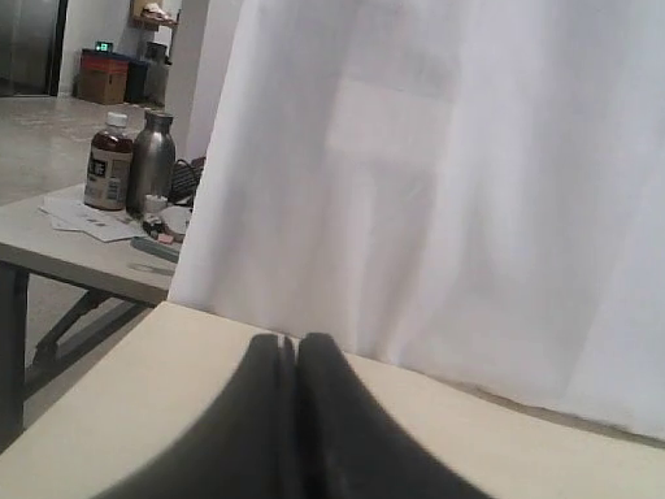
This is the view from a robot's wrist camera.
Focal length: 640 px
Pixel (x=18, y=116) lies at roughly 494.0 cm from the camera.
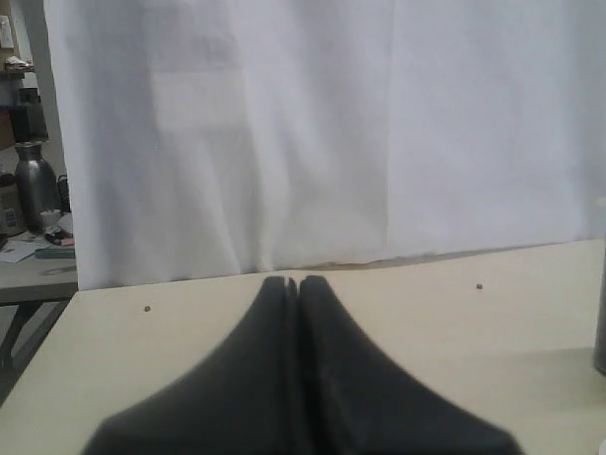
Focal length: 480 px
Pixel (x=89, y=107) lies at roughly 62.9 cm from the camera.
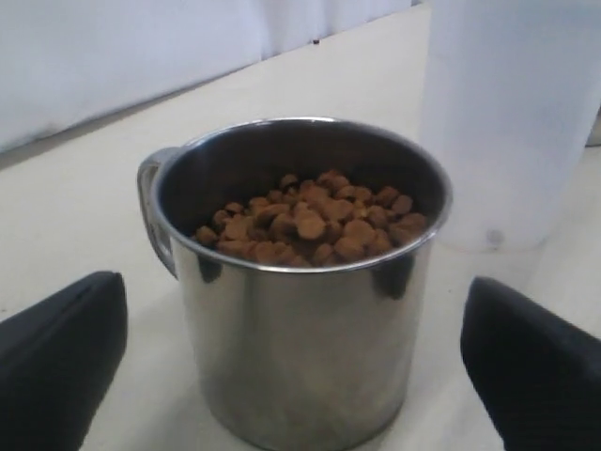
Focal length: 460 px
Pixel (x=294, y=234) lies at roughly 13.2 cm from the camera.
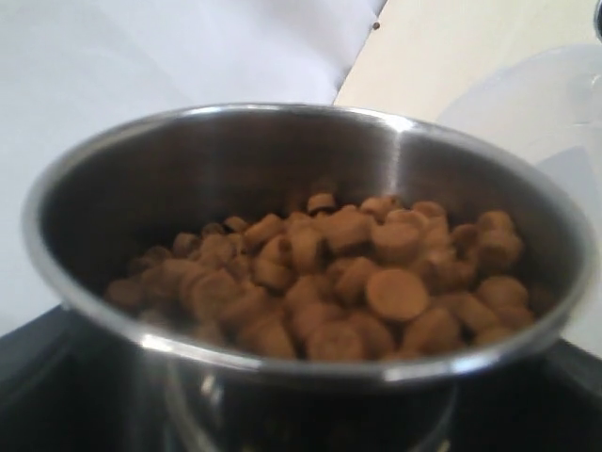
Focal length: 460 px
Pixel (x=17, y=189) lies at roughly 30.2 cm from the camera.
